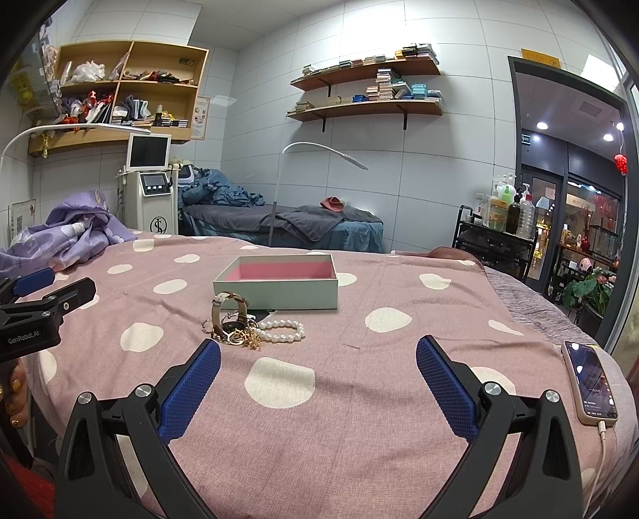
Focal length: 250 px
What distance separates the point at (x=403, y=161) from the camera? In inches, please. Digits only.
55.3
What distance separates the point at (x=456, y=375) from the camera? In inches, please. Digits only.
2.9
What distance separates the point at (x=161, y=86) from the camera? In inches, please. Digits only.
47.8
